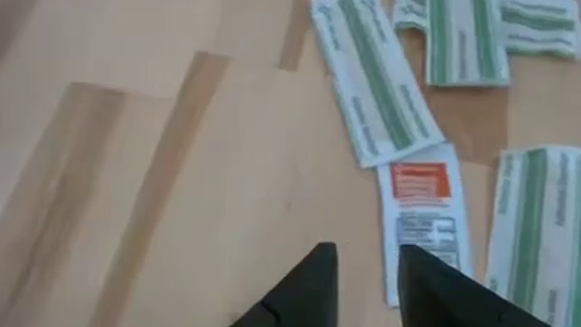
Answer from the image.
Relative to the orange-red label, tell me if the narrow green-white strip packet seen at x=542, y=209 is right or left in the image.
right
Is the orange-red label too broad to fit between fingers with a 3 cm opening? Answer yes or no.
no
